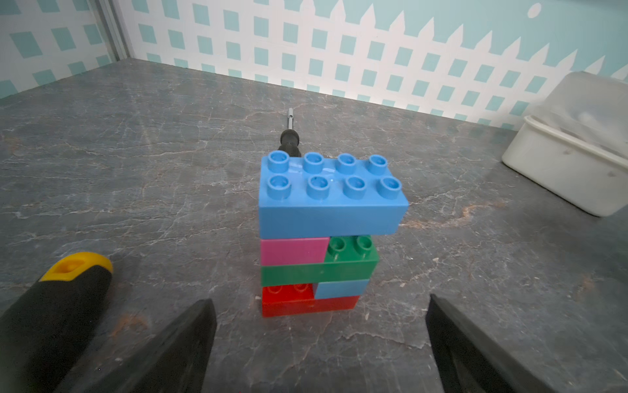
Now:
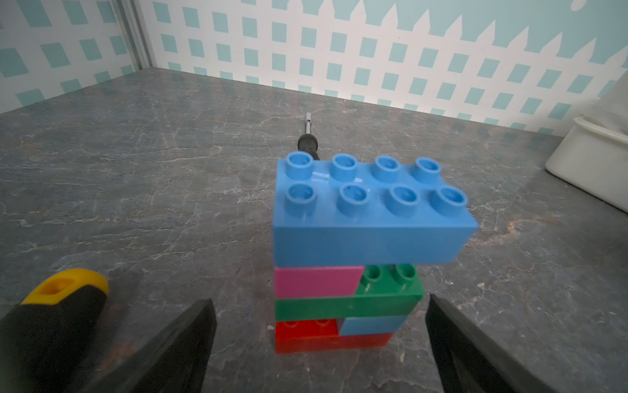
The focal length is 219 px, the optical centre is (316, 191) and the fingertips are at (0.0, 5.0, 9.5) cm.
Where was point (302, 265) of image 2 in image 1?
[282, 237]
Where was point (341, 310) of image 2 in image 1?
[315, 275]
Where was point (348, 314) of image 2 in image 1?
[320, 279]
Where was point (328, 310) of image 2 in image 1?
[304, 275]
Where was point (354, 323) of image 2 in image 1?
[326, 287]
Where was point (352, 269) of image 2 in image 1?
[320, 239]
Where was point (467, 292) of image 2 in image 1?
[423, 265]
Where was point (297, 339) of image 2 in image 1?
[280, 303]
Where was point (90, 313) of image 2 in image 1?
[100, 288]
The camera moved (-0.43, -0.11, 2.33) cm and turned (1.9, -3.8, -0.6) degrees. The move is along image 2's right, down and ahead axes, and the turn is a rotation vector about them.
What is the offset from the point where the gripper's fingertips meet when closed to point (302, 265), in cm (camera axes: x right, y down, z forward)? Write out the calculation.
Match in image 1: (282, 237)
Lens distortion: small
Without the rotation = (282, 237) rotated by (-1.9, 3.8, 0.6) degrees = (296, 244)
Shift in y = 244 - 265 = -21 px
Pixels from centre = 244 - 191 = 53 px
Depth = (focal length · move down - pixels from centre · move ahead) / shift = (219 · (-0.11) - 53 · 2.33) / (-21) = (-24.09 - 123.49) / (-21) = -147.58 / (-21) = 7.0 cm
Right of the camera ≈ -0.4 cm
Down from the camera ≈ 2.2 cm
Offset = (right, down, depth) - fingertips = (-0.4, 2.2, 7.0) - (0.0, 5.0, 9.5) = (-0.4, -2.8, -2.5) cm
If I closed now, would that point be between the fingertips? no
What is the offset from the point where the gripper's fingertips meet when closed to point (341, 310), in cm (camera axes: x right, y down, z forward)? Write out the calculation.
Match in image 1: (315, 275)
Lens distortion: small
Without the rotation = (315, 275) rotated by (-1.9, 3.8, 0.6) degrees = (329, 284)
Shift in y = 284 - 310 = -26 px
Pixels from centre = 284 - 191 = 93 px
Depth = (focal length · move down - pixels from centre · move ahead) / shift = (219 · (-0.11) - 93 · 2.33) / (-26) = (-24.09 - 216.69) / (-26) = -240.78 / (-26) = 9.3 cm
Right of the camera ≈ 1.1 cm
Down from the camera ≈ 4.7 cm
Offset = (right, down, depth) - fingertips = (1.1, 4.7, 9.3) - (0.0, 5.0, 9.5) = (1.1, -0.3, -0.2) cm
If I closed now, would that point be between the fingertips? yes
